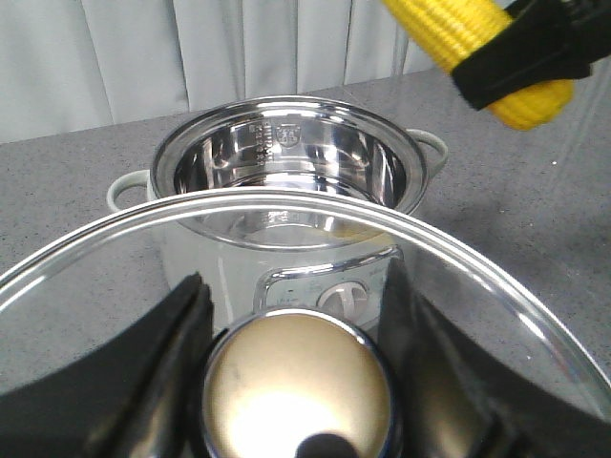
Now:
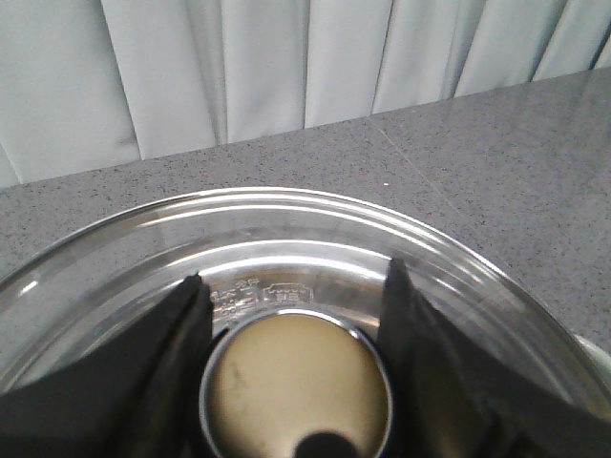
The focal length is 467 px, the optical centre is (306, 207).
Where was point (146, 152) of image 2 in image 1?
[193, 105]
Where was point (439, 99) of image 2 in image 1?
[392, 75]
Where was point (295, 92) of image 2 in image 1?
[290, 67]
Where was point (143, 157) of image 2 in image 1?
[191, 109]
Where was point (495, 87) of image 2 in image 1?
[432, 67]
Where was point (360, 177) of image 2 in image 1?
hidden
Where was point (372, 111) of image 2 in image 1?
[344, 81]
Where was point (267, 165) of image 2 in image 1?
hidden
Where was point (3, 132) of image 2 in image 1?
[109, 86]
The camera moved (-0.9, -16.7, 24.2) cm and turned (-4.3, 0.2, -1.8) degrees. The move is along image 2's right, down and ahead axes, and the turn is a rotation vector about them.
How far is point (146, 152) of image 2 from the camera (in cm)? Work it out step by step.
Match in image 1: (193, 105)
Lens distortion: small
Corrected for the turn = (193, 105) rotated by (4.3, -0.2, 1.8) degrees = (193, 64)
Disparity in y = 64 - 152 = -88 px
Pixels from centre = 64 - 207 = -143 px
Depth = (focal length * move down - pixels from centre * move ahead) / disparity = (467 * (-16.7) - (-143) * 24.2) / (-88) = (-7798.9 - (-3460.6)) / (-88) = -4338.3 / (-88) = 49.3 cm
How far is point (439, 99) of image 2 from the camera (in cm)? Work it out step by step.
Match in image 1: (392, 75)
Lens distortion: small
Corrected for the turn = (392, 75) rotated by (4.3, -0.2, 1.8) degrees = (397, 39)
Disparity in y = 39 - 99 = -60 px
Pixels from centre = 39 - 207 = -168 px
Depth = (focal length * move down - pixels from centre * move ahead) / disparity = (467 * (-16.7) - (-168) * 24.2) / (-60) = (-7798.9 - (-4065.6)) / (-60) = -3733.3 / (-60) = 62.2 cm
